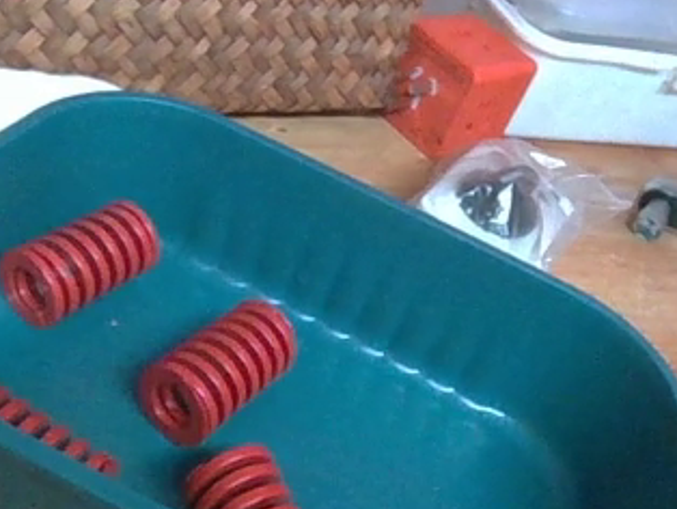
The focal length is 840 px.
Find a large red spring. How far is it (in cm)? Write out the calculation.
Location: (54, 274)
Edges: (10, 297), (153, 225)
Apparent size = √((153 − 10)² + (297 − 225)²) = 160 px
Physical size ≈ 5.7 cm
Distance from the camera = focal length × physical size ÷ apparent size = 840 × 5.7 ÷ 160 = 29.9 cm
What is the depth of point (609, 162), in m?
0.545
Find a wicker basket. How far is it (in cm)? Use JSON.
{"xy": [227, 33], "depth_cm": 39.4}
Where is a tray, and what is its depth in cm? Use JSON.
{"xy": [486, 443], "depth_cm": 32.2}
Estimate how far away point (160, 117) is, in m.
0.316
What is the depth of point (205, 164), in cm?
32.5
